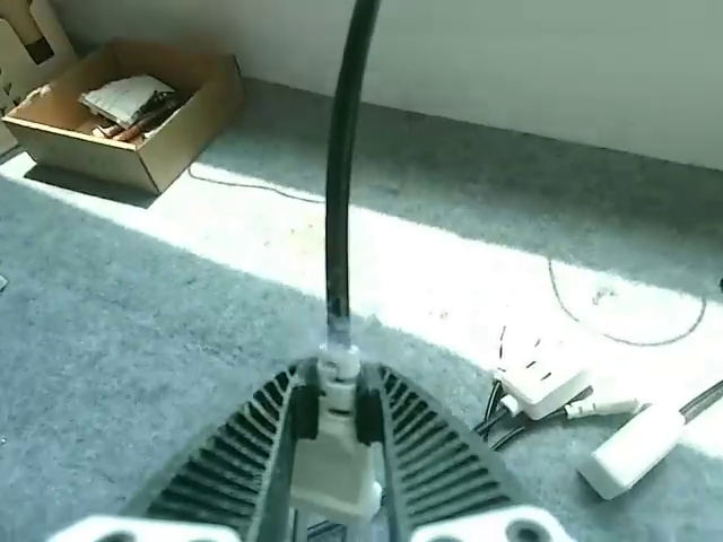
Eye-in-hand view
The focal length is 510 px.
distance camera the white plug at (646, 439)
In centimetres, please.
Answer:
~24.5 cm.
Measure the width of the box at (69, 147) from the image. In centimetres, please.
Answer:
~16.8 cm.
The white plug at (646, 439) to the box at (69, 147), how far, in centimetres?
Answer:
~47.0 cm.
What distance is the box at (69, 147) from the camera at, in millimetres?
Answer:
~433 mm.
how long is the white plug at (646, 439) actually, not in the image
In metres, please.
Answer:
~0.057 m.
